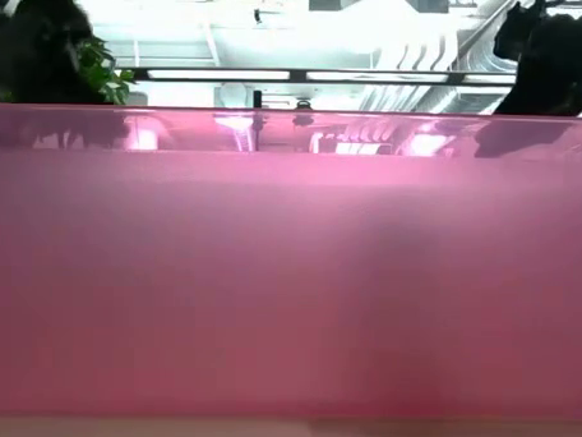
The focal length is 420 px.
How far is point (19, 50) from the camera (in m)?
0.327
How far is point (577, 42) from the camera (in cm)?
32.2
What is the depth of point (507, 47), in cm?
42.9
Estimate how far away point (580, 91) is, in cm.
34.1
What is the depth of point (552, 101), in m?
0.362
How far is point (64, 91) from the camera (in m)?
0.383
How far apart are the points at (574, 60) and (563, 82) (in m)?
0.030
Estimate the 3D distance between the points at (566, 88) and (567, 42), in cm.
3.8
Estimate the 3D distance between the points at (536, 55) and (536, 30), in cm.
9.4
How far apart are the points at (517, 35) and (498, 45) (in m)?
0.029
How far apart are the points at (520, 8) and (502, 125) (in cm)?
11.2
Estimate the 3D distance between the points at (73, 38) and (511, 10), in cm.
44.1
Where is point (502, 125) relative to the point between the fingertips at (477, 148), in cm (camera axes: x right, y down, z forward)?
0.2, -1.3, -4.2
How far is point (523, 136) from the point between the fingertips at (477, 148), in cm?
5.9
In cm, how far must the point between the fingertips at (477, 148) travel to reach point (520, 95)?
6.5
